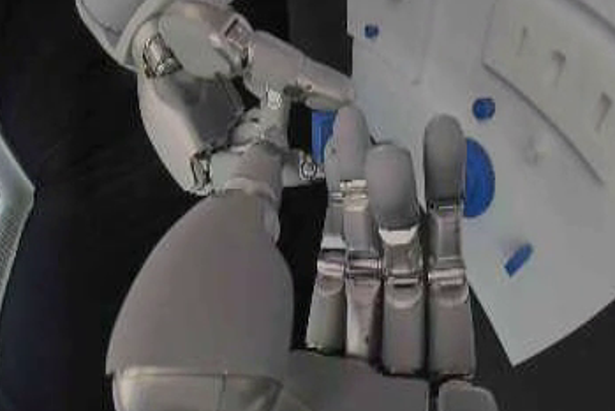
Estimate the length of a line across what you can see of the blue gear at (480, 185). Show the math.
Actual span ≈ 4.8 cm
Edge pixels: (480, 145), (480, 216)
Apparent span = 216 − 145 = 71 px
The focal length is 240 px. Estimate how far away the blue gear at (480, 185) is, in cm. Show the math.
Depth = focal length × actual span / apparent span = 240 × 4.8 / 71 = 16.2 cm
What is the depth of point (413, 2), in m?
0.175
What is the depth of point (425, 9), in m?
0.167
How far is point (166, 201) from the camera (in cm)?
87.1
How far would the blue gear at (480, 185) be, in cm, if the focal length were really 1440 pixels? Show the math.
Depth = focal length × actual span / apparent span = 1440 × 4.8 / 71 = 97.4 cm
